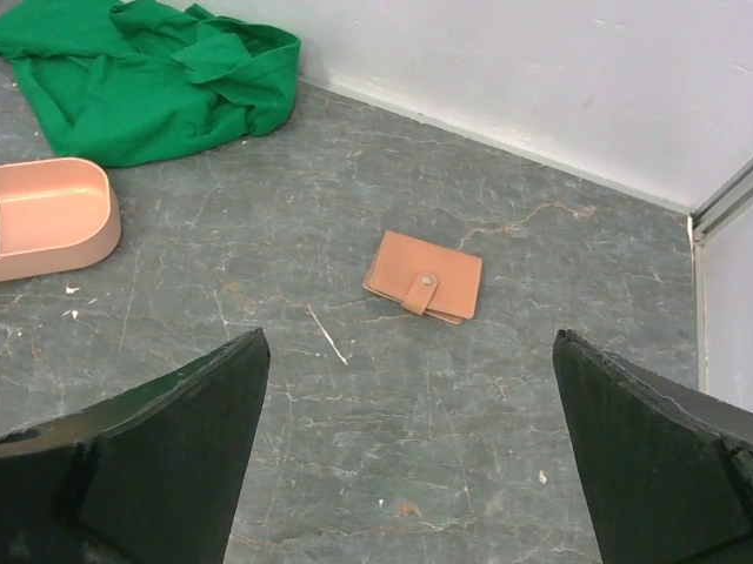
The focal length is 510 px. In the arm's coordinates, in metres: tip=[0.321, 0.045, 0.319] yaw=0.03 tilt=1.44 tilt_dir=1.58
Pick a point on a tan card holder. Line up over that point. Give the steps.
Tan card holder: pixel (422, 275)
Where the gripper would land: (343, 499)
Gap right in the picture ~ 0.060 m
Gap up in the picture ~ 0.203 m
Picture right, in the arm's axes = (cos(yaw), sin(yaw)) = (cos(0.03), sin(0.03)) = (1.000, 0.030)
Picture up, in the arm's axes = (-sin(yaw), cos(yaw)) = (-0.030, 1.000)
Move = gap right * picture right + gap up * picture up = 0.060 * (1.000, 0.030) + 0.203 * (-0.030, 1.000) = (0.054, 0.205) m
New position = tip + move = (0.321, 0.045) + (0.054, 0.205) = (0.375, 0.250) m
Length of the move = sqrt(0.054**2 + 0.205**2) = 0.212 m
Lined up before the move (within 0.02 m)? 0.212 >= 0.02, so no
